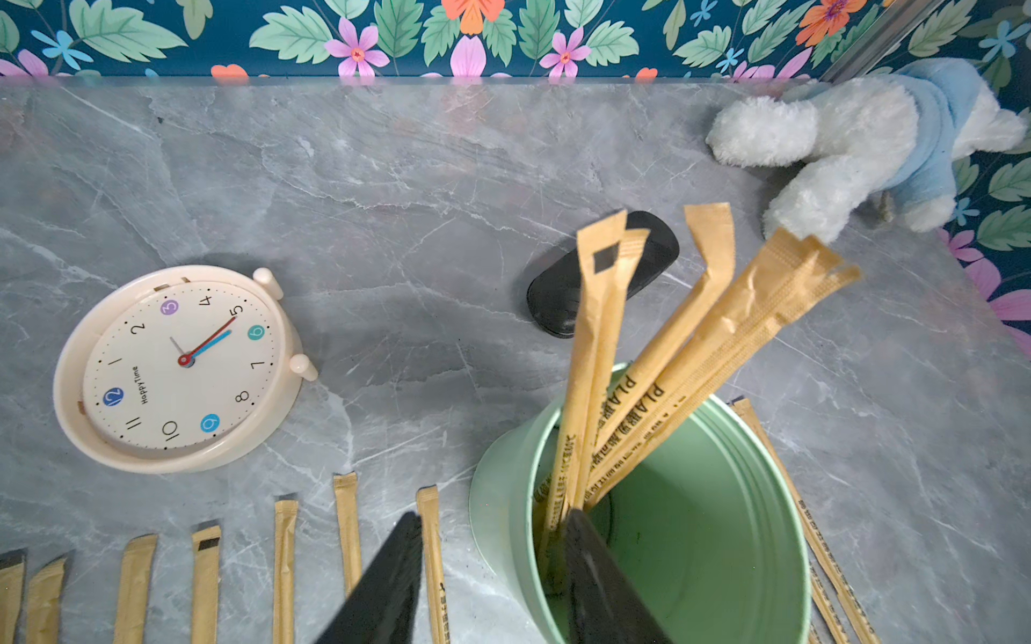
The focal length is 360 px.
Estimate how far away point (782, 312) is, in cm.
10.3
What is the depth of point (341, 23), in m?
0.359
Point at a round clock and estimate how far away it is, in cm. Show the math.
Pixel: (184, 365)
Edges: (137, 279), (217, 466)
Apparent span = √((217 - 137)² + (466 - 279)²) = 203 px
Actual span ≈ 12.8 cm
Depth = focal length · actual span / apparent span = 360 · 12.8 / 203 = 22.7 cm
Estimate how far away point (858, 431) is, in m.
0.333
